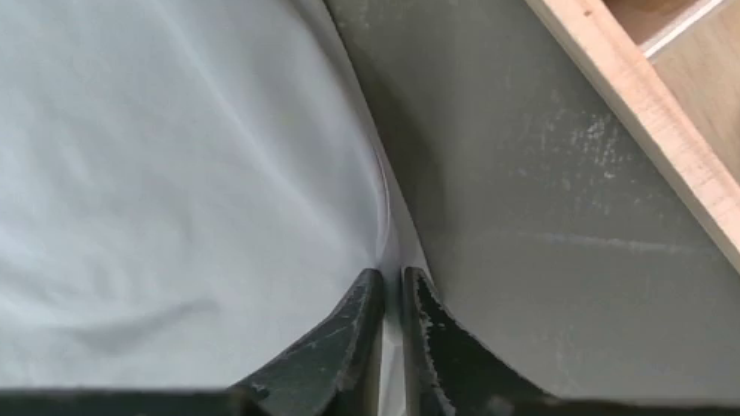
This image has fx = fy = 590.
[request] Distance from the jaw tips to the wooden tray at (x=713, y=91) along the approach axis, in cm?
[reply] 2.4 centimeters in the pointing direction.
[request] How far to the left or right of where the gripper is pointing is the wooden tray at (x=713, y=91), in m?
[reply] 0.074 meters right to line up with the wooden tray at (x=713, y=91).
